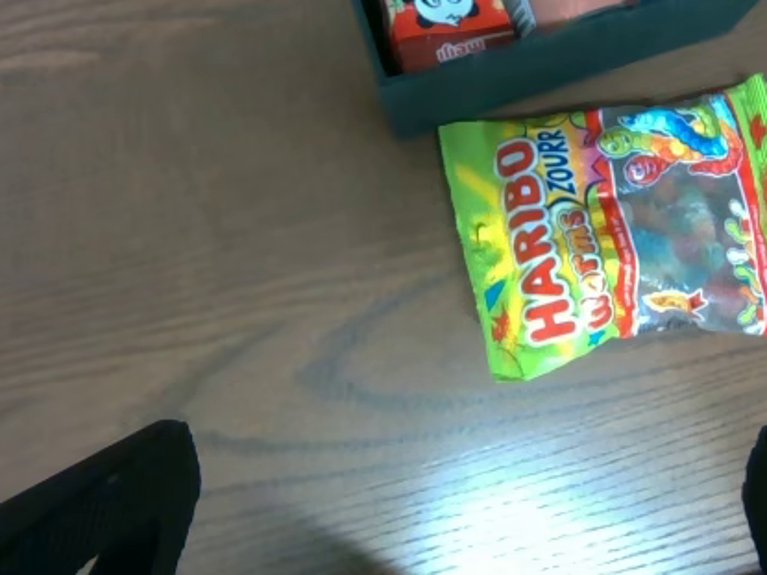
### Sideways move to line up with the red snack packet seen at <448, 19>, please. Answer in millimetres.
Looks like 10 millimeters to the left.

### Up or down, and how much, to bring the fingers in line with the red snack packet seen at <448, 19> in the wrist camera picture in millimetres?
A correction of 41 millimeters up.

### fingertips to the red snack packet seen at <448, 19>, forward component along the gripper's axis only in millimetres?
The red snack packet seen at <448, 19>: 245 millimeters.

